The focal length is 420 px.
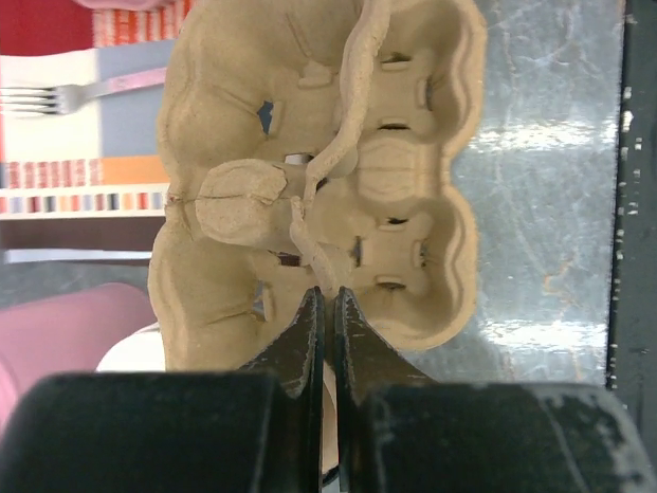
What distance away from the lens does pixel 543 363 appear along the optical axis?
287 mm

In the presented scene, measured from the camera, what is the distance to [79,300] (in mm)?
314

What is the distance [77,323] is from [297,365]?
27.0cm

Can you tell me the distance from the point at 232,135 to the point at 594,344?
269 millimetres

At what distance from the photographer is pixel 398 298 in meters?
0.274

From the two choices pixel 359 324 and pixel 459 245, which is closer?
pixel 359 324

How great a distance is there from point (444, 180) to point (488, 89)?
94 mm

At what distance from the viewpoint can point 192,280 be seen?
0.184 metres

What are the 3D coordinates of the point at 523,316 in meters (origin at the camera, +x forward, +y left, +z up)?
(0.287, -0.137, -0.049)

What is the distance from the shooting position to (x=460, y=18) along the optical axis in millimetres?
222

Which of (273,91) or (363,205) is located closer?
(273,91)

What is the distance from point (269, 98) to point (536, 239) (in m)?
0.201

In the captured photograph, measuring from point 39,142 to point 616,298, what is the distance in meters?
0.480

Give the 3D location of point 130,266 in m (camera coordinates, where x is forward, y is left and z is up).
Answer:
(0.363, 0.172, -0.017)

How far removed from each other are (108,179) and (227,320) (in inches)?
9.31

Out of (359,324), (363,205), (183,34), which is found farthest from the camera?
(363,205)

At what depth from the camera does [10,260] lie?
38.2 cm

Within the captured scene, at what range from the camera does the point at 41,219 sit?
378mm

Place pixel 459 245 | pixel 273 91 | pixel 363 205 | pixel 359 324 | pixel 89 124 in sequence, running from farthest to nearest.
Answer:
pixel 89 124
pixel 363 205
pixel 459 245
pixel 273 91
pixel 359 324

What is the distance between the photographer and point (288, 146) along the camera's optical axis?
0.203 m

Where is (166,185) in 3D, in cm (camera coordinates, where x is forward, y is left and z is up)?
(34.7, 13.5, 5.1)

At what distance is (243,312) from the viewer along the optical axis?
0.200 m

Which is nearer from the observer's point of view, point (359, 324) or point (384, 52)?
point (359, 324)
